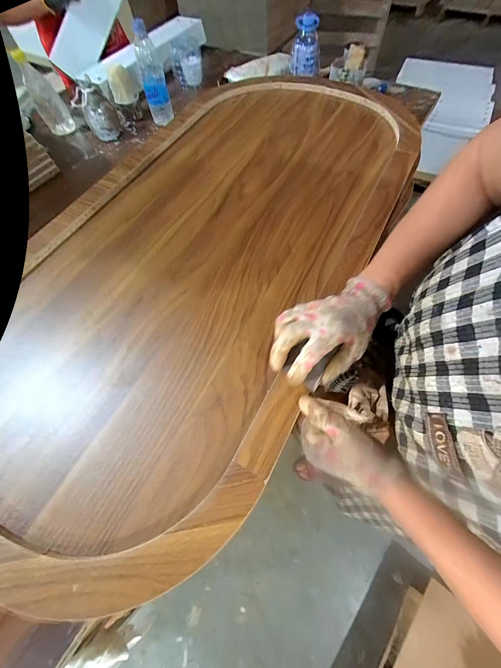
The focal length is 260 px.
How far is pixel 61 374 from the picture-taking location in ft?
1.158

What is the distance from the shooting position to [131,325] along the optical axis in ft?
1.288

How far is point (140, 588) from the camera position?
0.800ft

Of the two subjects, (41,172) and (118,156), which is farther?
(118,156)

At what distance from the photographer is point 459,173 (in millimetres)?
296

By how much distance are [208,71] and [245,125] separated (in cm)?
54.9

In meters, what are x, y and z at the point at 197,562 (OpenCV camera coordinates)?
(-0.051, 0.220, 0.251)

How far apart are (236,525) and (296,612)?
3.440 ft

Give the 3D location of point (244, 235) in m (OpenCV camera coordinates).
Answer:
(-0.011, -0.174, 0.461)

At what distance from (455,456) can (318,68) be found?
109.3cm

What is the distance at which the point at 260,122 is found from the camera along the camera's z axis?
2.008ft

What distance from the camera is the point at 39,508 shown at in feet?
0.945

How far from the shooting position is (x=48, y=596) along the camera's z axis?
24.1 cm

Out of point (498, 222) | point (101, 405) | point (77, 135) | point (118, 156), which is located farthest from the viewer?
point (77, 135)

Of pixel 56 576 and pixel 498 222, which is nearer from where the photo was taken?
pixel 498 222

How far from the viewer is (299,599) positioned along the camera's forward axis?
3.087 feet

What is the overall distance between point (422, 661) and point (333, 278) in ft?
3.846

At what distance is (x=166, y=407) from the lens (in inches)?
12.96

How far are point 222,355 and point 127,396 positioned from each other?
133mm

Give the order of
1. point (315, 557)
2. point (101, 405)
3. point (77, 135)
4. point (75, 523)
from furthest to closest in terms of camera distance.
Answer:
point (315, 557) → point (77, 135) → point (101, 405) → point (75, 523)

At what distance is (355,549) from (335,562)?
0.089 metres

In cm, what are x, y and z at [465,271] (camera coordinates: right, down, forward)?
(17.2, -5.0, 20.9)
